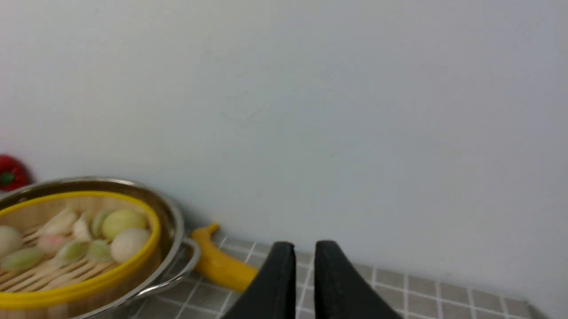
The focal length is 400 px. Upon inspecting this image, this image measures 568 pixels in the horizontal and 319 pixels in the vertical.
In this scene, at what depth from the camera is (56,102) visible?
2.032ft

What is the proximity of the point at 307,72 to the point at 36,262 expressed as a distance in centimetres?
41.0

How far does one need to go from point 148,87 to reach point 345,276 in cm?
54.1

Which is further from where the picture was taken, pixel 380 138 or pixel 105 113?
pixel 105 113

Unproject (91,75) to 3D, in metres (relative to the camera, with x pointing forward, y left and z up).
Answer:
(0.581, 0.288, 0.132)

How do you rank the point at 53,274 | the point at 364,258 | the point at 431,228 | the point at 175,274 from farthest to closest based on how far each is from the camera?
the point at 364,258
the point at 431,228
the point at 175,274
the point at 53,274

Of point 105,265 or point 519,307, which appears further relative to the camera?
point 519,307

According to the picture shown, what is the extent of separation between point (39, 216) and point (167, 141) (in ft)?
0.67

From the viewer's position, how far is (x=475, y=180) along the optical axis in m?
0.53

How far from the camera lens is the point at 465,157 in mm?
515

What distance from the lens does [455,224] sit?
569 mm

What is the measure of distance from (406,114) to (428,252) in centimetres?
22.7

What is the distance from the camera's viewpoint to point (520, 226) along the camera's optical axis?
0.55 meters

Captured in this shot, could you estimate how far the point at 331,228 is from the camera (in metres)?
0.62

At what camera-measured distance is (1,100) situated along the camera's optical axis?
641 millimetres

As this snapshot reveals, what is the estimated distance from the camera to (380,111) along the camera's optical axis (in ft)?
1.67

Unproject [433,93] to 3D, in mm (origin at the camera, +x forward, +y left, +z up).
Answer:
(482, -168, 88)

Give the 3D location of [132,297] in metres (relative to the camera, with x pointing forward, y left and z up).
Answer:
(0.445, 0.176, -0.144)

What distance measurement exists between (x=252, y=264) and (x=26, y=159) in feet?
1.43

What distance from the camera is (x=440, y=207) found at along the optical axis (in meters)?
0.56

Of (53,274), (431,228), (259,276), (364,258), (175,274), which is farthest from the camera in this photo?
(364,258)

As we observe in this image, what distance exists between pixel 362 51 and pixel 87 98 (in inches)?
16.12

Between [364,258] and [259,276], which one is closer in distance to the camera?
[259,276]
